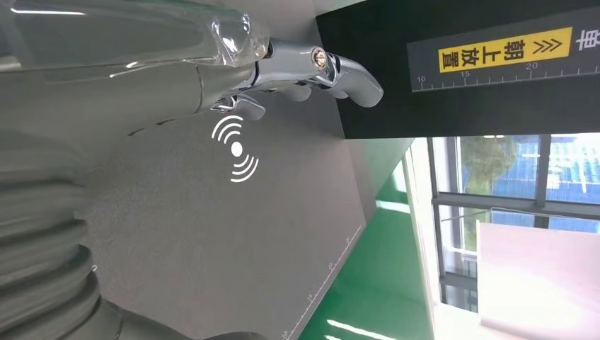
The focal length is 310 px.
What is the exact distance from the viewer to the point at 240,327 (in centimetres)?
23.8

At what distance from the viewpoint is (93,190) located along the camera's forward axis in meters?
0.15

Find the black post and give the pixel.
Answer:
(460, 64)
